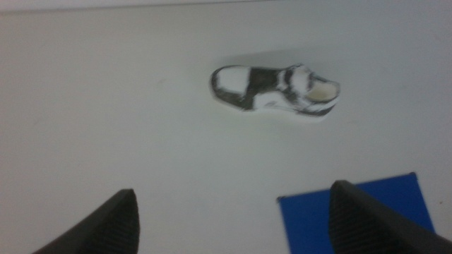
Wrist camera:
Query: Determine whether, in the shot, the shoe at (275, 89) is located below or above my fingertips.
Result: above
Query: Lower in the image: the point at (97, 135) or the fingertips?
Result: the fingertips
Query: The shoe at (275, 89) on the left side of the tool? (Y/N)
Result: N
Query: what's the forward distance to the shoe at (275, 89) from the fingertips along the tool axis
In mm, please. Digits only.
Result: 275
